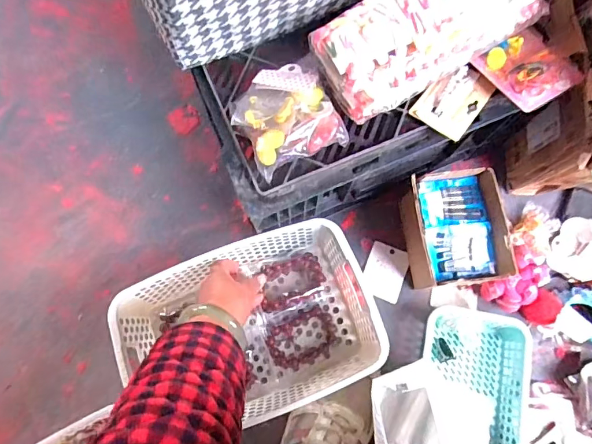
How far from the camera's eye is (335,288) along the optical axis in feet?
2.043

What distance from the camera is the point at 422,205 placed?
53.7 centimetres

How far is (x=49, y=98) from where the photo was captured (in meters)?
0.687

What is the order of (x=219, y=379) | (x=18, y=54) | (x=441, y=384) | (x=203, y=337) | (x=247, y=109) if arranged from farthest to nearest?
1. (x=18, y=54)
2. (x=441, y=384)
3. (x=247, y=109)
4. (x=203, y=337)
5. (x=219, y=379)

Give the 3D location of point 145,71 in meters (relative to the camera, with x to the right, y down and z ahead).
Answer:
(-0.239, -0.240, 0.716)

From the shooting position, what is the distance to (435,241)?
525 millimetres

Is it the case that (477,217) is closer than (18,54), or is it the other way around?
(477,217)

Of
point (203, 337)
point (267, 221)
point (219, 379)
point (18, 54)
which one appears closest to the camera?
point (219, 379)

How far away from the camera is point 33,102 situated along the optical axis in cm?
68.4

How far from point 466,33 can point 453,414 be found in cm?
46.2

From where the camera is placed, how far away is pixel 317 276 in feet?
1.986

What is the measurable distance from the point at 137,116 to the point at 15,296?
0.313 meters

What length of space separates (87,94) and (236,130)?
355 mm

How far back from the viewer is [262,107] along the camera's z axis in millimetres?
452

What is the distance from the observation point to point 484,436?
57.6cm

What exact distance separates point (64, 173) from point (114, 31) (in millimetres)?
254

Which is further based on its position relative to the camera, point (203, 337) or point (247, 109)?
point (247, 109)

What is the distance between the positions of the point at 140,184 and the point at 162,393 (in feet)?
1.311

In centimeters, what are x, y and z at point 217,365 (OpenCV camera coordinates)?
(-6.7, 12.1, 38.2)

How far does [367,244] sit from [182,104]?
0.357 m

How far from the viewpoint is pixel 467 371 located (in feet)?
1.947

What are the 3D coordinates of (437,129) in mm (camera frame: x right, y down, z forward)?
(149, -98, 473)

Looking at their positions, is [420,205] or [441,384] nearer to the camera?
[420,205]
